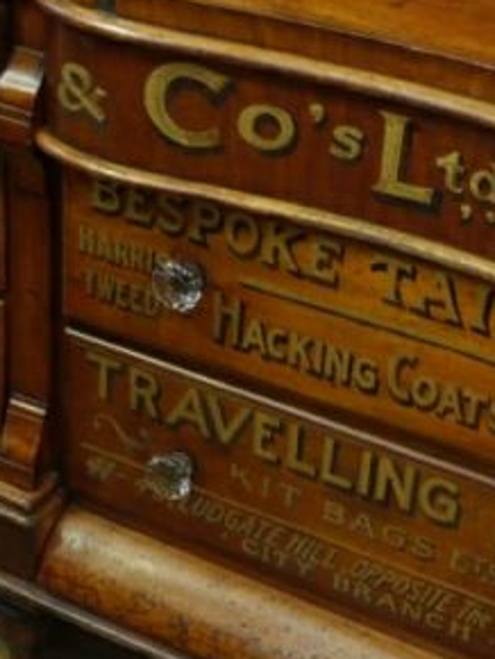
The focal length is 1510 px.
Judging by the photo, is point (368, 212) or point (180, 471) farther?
point (180, 471)

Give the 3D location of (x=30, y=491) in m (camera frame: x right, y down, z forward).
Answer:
(-0.27, 0.20, 1.89)

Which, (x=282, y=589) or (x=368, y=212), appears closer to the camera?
(x=368, y=212)

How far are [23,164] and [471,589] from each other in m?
0.69

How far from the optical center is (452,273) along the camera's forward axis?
151 centimetres

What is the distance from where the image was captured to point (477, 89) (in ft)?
4.63

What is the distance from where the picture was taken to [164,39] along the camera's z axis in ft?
5.01

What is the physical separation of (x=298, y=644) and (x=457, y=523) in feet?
0.86

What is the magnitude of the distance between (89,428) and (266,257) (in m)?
0.38

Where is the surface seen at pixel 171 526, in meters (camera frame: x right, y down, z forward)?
(-0.09, 0.24, 1.85)

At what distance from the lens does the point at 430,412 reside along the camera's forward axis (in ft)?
5.26

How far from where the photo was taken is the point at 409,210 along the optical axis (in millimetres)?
1493

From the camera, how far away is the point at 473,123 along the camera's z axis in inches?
55.5

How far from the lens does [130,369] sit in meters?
1.79

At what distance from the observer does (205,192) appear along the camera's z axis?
1585mm

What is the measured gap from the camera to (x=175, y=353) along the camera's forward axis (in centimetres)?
175

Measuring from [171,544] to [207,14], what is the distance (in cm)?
68

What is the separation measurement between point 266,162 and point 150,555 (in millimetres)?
568

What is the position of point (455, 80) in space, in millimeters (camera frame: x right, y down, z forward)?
(197, -236, 1417)

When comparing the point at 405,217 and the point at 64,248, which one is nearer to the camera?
the point at 405,217

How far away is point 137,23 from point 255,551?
0.64 meters
